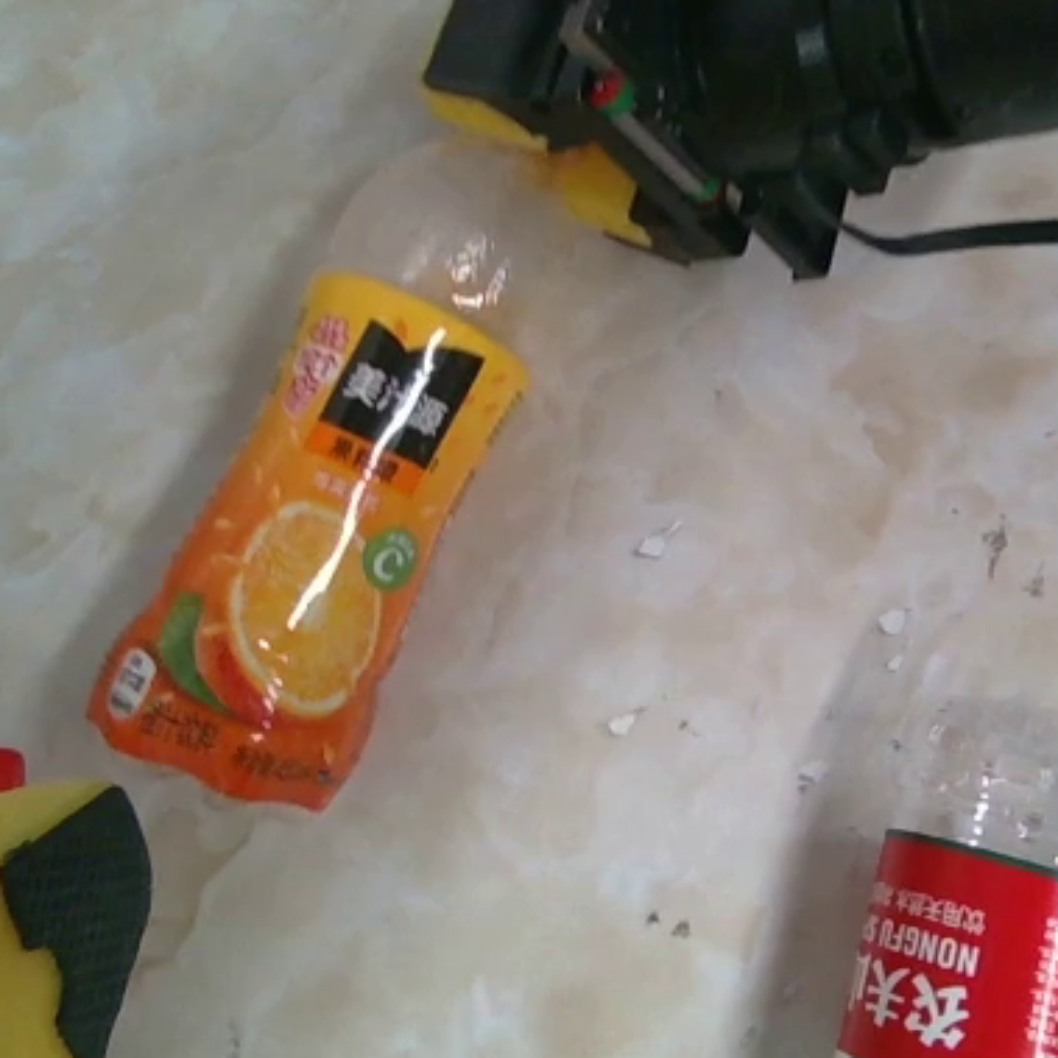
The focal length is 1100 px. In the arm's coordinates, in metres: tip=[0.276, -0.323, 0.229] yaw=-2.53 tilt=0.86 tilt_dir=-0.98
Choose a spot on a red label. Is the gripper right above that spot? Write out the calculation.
Red label: pixel (997, 972)
Going straight down, the gripper lands at: (672, 890)
Offset right in the picture ≈ 0.068 m
Offset up in the picture ≈ -0.017 m
Picture right, in the arm's axes = (cos(yaw), sin(yaw)) = (cos(-2.53), sin(-2.53)) = (-0.819, -0.574)
Picture up, in the arm's axes = (-sin(yaw), cos(yaw)) = (0.574, -0.819)
Move = offset right × picture right + offset up × picture up = 0.068 × (-0.819, -0.574) + (-0.017) × (0.574, -0.819) = (-0.065, -0.025) m
Target = tip + move = (0.276, -0.323) + (-0.065, -0.025) = (0.211, -0.348) m
Distance to move = √((-0.065)² + (-0.025)²) = 0.070 m
Lined up (within 0.02 m)? 0.070 ≥ 0.02, so no
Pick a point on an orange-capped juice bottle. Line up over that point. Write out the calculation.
Orange-capped juice bottle: pixel (241, 679)
Going straight down, the gripper lands at: (672, 890)
Offset right in the picture ≈ -0.099 m
Offset up in the picture ≈ 0.044 m
Picture right, in the arm's axes = (cos(yaw), sin(yaw)) = (cos(-2.53), sin(-2.53)) = (-0.819, -0.574)
Picture up, in the arm's axes = (-sin(yaw), cos(yaw)) = (0.574, -0.819)
Move = offset right × picture right + offset up × picture up = -0.099 × (-0.819, -0.574) + 0.044 × (0.574, -0.819) = (0.106, 0.021) m
Target = tip + move = (0.276, -0.323) + (0.106, 0.021) = (0.382, -0.302) m
Distance to move = √(0.106² + 0.021²) = 0.108 m
Lined up already (within 0.02 m)? 0.108 ≥ 0.02, so no
